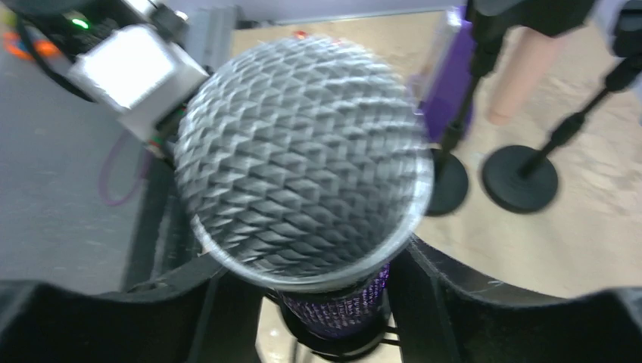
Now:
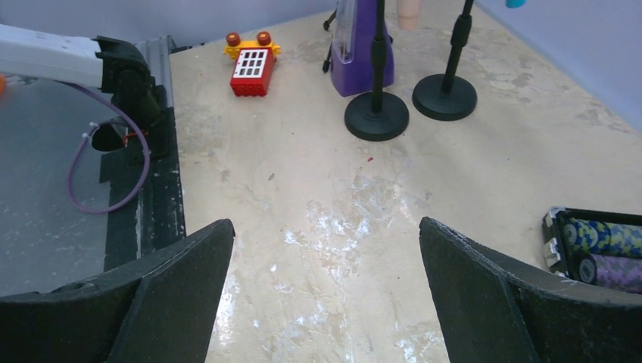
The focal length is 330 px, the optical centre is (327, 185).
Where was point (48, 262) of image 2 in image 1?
[79, 252]
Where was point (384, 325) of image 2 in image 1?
out of view
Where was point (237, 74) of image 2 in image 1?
hidden
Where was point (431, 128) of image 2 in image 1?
[489, 215]
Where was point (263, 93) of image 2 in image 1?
hidden
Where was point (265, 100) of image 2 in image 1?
hidden
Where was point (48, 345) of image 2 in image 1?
on the gripper
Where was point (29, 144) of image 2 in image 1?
[83, 110]
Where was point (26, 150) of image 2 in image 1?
[80, 116]
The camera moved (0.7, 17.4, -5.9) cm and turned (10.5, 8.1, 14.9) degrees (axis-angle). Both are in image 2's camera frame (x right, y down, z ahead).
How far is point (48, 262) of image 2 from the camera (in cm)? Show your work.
In image 1: (79, 252)
Lens distortion: small
With the camera's turn undone = (79, 252) rotated by (-10.5, -8.1, -14.9) degrees = (13, 416)
Shift in y = 416 − 262 = 154 px
Pixels from centre = 416 − 185 = 231 px
Depth = (focal length × move down − pixels from centre × move ahead) / shift = (330 × 17.4 − 231 × (-5.9)) / 154 = (5742 − (-1362.9)) / 154 = 7104.9 / 154 = 46.1 cm
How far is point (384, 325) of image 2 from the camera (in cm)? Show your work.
In image 1: out of view, so can't triangulate
Depth ≈ 37.9 cm
